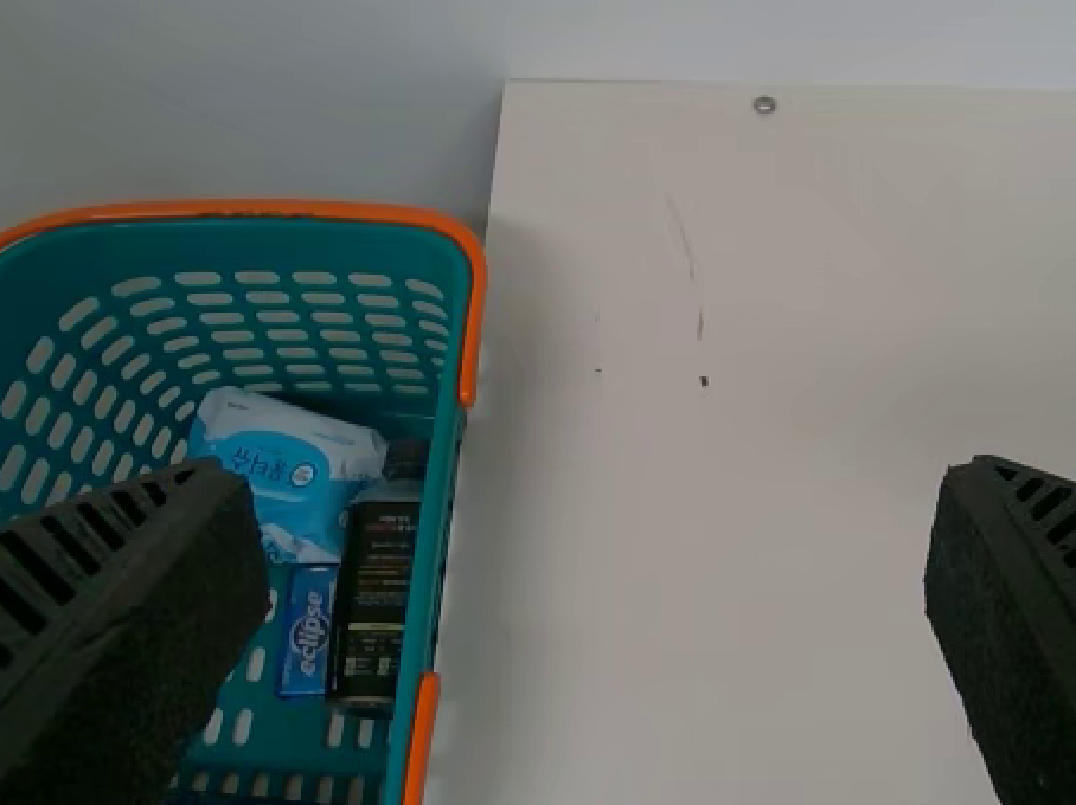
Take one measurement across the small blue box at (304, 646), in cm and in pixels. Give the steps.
Actual size ≈ 7.6 cm
Edge pixels: (300, 694), (313, 567)
Apparent size = sqrt((313 - 300)^2 + (694 - 567)^2) = 128 px
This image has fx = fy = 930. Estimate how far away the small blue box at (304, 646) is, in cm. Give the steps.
Depth = focal length * actual size / apparent size = 930 * 7.6 / 128 = 55.2 cm
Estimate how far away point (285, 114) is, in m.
0.64
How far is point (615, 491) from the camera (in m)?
0.47
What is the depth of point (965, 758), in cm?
41.3
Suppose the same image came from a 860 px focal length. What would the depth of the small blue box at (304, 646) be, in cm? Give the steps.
Depth = focal length * actual size / apparent size = 860 * 7.6 / 128 = 51.1 cm
